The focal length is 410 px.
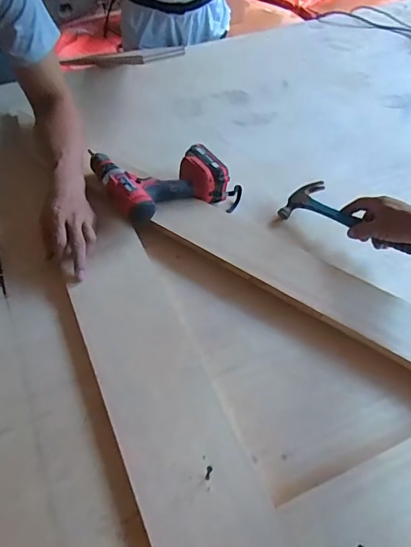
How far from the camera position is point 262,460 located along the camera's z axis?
1.801 ft

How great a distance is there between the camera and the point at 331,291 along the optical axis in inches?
26.76

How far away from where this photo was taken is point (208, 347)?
65.3 centimetres

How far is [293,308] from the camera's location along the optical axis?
67.5 centimetres

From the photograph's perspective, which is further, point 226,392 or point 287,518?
point 226,392

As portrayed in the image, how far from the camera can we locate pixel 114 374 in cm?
60.1

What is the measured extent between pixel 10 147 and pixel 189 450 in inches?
30.43

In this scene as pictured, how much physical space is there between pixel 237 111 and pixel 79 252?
592 mm

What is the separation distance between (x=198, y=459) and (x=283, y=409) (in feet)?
0.47

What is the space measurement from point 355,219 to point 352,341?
0.23 metres

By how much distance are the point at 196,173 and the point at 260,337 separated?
0.33 metres

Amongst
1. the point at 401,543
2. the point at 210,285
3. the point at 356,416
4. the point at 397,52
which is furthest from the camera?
the point at 397,52

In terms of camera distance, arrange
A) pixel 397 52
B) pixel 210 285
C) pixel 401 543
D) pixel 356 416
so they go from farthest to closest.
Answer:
1. pixel 397 52
2. pixel 210 285
3. pixel 356 416
4. pixel 401 543

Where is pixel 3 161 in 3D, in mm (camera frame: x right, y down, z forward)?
(-447, -248, 900)

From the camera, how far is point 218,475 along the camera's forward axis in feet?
1.73

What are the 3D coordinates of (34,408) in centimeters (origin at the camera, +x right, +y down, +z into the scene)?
(-24.6, 19.5, 58.3)

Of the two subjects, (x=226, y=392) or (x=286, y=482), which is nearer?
(x=286, y=482)

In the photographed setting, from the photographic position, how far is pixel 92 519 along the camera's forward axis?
0.51m

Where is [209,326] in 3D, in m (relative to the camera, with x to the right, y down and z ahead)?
(0.006, 0.086, 0.673)

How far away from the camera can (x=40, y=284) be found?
0.71 meters

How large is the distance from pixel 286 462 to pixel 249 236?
1.226ft

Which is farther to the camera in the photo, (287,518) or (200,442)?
(200,442)

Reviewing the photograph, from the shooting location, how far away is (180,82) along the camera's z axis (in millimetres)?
1117
